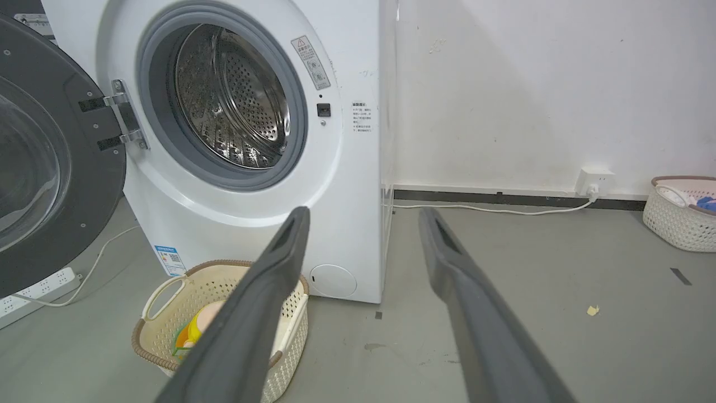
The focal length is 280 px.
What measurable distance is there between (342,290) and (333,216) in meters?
0.22

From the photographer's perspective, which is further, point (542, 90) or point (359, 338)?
point (542, 90)

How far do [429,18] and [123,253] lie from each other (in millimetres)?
1261

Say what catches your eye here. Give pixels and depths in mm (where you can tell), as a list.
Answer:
- white washing machine (347,185): 508 mm
- power strip (38,286)

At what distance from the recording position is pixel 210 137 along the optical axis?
2.165 feet

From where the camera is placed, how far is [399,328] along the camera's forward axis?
2.100 feet

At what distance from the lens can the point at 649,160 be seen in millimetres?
866

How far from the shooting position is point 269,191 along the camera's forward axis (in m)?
0.57

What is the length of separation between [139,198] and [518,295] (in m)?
0.96

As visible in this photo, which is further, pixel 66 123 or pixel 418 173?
pixel 418 173

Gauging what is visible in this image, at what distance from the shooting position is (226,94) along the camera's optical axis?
722 mm

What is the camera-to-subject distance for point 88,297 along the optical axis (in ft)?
2.50

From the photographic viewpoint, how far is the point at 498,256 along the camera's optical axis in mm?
820

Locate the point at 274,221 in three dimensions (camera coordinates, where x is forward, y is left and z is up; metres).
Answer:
(0.591, 0.177, -0.049)

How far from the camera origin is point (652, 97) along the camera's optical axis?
0.78 metres

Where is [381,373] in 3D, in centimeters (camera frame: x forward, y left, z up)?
(55.6, -4.9, -35.4)

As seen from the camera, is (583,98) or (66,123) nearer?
(66,123)

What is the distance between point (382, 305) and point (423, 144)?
1.919 feet
